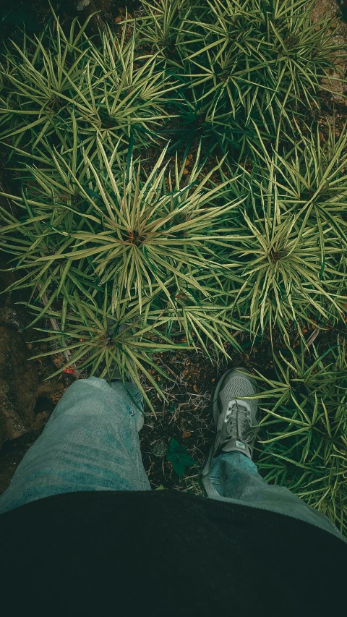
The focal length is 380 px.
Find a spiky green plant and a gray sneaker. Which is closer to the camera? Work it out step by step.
Spiky green plant: at (108, 341), depth ≈ 74.3 cm
Gray sneaker: at (233, 416), depth ≈ 89.5 cm
Compare the depths: 74.3 < 89.5
Closer to the camera: spiky green plant
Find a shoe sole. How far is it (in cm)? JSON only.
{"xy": [217, 416], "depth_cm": 90.8}
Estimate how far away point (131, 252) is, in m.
0.684
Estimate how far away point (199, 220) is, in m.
0.719
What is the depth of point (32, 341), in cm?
84.0
